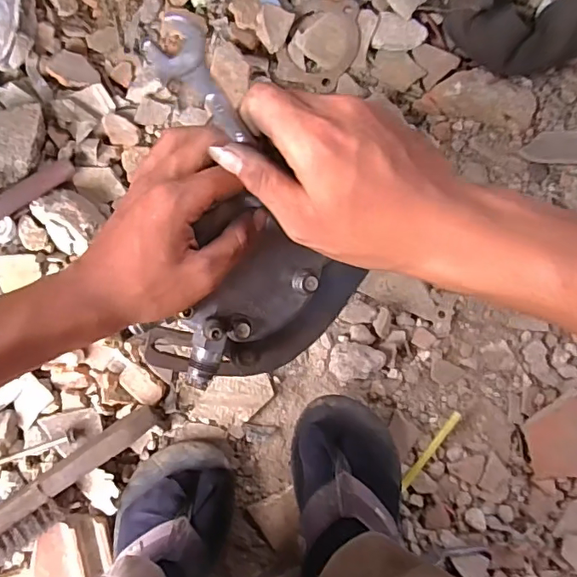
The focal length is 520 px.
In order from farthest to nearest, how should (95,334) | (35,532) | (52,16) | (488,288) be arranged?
(52,16), (35,532), (95,334), (488,288)

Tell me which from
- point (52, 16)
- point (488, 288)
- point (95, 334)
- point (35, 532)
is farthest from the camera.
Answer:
point (52, 16)

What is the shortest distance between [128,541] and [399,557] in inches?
9.79

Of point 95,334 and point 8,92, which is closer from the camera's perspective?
point 95,334

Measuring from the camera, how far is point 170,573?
0.436 meters

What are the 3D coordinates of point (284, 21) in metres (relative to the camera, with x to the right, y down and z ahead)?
(-0.007, -0.268, 0.529)

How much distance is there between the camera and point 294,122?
0.816 feet

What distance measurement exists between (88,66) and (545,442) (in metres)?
0.609

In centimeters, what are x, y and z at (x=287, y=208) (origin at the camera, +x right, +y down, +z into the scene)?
(-0.2, -4.1, 27.5)

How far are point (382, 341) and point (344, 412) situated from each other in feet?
0.285

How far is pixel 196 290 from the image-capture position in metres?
0.295

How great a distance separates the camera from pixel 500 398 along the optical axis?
570 mm

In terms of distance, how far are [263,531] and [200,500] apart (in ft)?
0.292

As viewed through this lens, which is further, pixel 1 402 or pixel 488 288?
pixel 1 402

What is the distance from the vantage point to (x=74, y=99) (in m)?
0.509

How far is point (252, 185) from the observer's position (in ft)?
0.926

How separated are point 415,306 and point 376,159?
336 millimetres

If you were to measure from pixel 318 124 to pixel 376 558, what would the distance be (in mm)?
339

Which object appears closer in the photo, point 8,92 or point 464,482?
point 8,92

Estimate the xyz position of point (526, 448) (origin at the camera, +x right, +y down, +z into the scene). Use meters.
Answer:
(0.240, 0.166, 0.570)

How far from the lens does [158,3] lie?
21.04 inches

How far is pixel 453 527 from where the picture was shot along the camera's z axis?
56.0 cm

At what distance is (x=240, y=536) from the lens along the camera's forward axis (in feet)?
1.756
